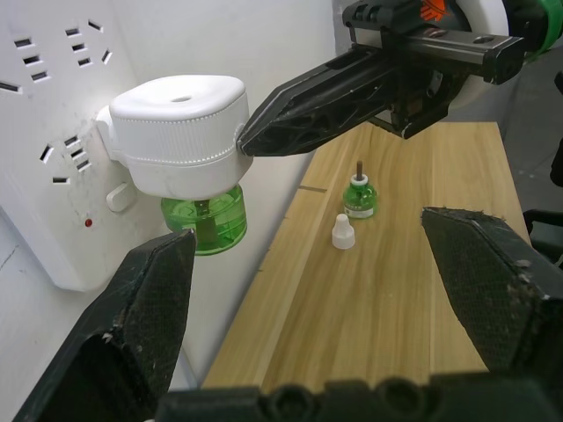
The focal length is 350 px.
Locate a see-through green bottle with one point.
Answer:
(207, 222)

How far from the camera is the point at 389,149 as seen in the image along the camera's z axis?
0.548 m

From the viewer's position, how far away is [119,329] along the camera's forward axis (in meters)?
0.061

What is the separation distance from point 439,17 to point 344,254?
11.28 inches

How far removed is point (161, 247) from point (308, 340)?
0.275 m

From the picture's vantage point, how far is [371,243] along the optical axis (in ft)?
1.346

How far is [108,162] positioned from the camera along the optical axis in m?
0.167

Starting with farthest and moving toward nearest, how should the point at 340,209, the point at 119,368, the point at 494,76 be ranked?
the point at 340,209, the point at 494,76, the point at 119,368

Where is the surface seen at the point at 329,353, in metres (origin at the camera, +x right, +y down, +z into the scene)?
(0.043, 0.131, 0.316)

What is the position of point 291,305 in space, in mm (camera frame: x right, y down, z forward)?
(9, 98, 359)

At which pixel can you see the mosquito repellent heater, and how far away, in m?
[180,119], 0.131 m

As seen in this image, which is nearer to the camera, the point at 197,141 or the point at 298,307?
the point at 197,141

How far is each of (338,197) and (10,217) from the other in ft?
1.255

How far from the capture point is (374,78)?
146 mm

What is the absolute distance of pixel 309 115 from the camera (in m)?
0.139

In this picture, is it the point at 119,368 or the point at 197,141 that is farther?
the point at 197,141

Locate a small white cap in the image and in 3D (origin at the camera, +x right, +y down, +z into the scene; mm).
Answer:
[343, 232], at (71, 26, 405)

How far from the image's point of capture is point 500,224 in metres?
0.079

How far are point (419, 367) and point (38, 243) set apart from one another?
296mm

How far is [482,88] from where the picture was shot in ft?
0.499
